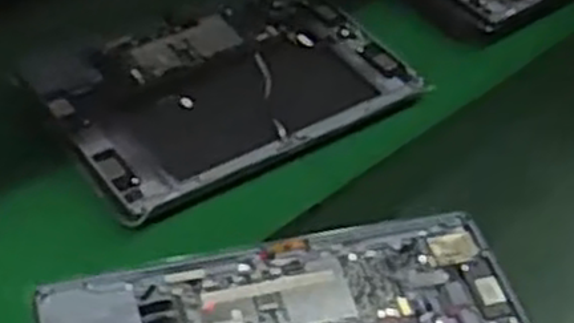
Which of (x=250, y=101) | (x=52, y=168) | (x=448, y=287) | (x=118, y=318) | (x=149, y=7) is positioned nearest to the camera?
(x=118, y=318)

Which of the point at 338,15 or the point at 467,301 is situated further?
the point at 338,15

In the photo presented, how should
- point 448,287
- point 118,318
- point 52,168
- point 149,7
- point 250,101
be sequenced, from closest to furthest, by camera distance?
point 118,318
point 448,287
point 52,168
point 250,101
point 149,7

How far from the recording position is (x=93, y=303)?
1.642ft

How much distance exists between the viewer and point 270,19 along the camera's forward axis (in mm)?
773

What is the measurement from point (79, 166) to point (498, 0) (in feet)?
1.277

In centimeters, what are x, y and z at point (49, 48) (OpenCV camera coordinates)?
(-17.5, -8.4, 70.7)

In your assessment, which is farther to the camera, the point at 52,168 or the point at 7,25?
the point at 7,25

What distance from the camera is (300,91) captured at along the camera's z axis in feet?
2.309

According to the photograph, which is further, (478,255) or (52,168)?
(52,168)

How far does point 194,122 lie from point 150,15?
12.9cm

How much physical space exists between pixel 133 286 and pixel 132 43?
0.870 ft

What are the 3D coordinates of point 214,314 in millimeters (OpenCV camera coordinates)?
(-39, 81, 510)

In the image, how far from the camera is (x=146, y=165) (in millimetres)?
632

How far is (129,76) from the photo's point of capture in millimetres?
696

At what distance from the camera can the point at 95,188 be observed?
61.2 centimetres

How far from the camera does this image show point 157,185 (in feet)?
2.032

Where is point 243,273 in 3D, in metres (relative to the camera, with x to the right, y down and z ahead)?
(-0.024, 0.062, 0.531)

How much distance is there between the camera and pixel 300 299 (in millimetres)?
525

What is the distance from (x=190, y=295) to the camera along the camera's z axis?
1.691 ft

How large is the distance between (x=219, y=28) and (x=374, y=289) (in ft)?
0.968

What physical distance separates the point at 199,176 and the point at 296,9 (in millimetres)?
215

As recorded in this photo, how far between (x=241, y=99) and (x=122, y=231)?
0.492 ft
